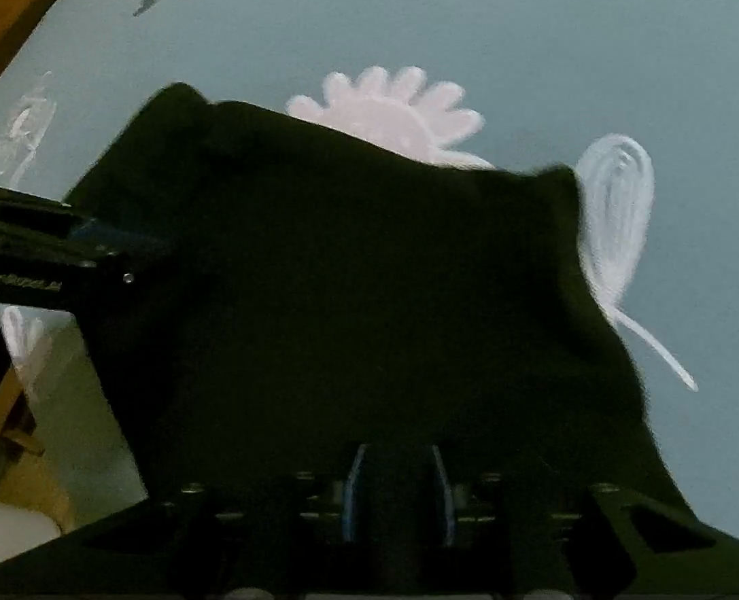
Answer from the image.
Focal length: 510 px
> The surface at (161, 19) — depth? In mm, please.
450mm
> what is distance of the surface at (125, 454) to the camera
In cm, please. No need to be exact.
26cm
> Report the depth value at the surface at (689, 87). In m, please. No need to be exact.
0.21m
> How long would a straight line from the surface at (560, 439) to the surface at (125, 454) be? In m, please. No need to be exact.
0.24m
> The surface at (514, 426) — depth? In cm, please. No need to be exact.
17cm
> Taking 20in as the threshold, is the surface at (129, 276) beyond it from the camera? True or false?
false
